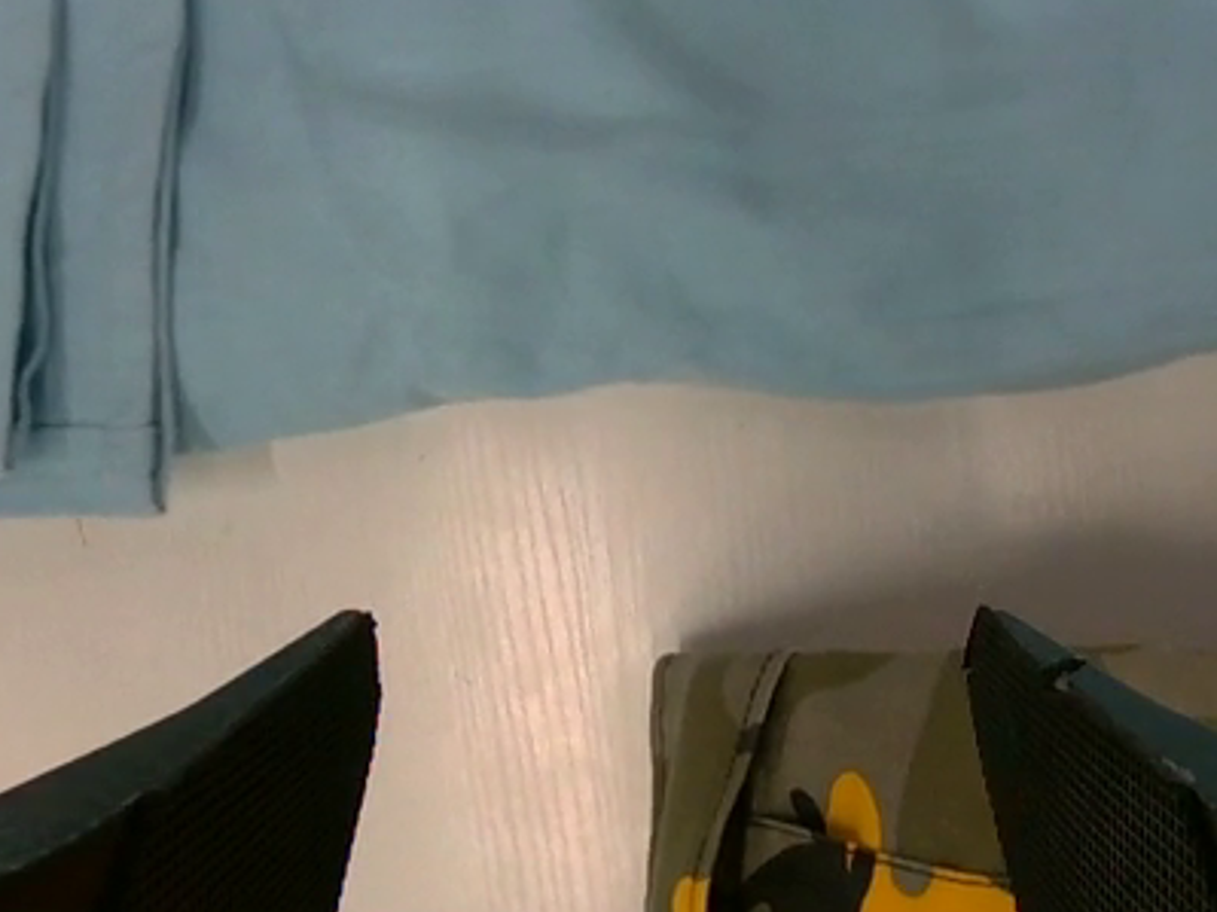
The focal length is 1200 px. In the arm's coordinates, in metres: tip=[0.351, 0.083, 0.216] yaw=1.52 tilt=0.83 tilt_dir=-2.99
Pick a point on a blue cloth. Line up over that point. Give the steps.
Blue cloth: at (797, 65)
Where the gripper would land: (820, 505)
Gap right in the image: about -0.005 m
Gap up in the image: about 0.123 m
Image right, in the arm's axes = (cos(yaw), sin(yaw)) = (cos(1.52), sin(1.52)) = (0.051, 0.999)
Image up, in the arm's axes = (-sin(yaw), cos(yaw)) = (-0.999, 0.051)
Move = gap right * image right + gap up * image up = -0.005 * (0.051, 0.999) + 0.123 * (-0.999, 0.051) = (-0.123, 0.001) m
Target = tip + move = (0.351, 0.083) + (-0.123, 0.001) = (0.228, 0.084) m
Length of the move = sqrt((-0.123)^2 + 0.001^2) = 0.123 m
Lined up before the move (within 0.02 m)? 0.123 >= 0.02, so no
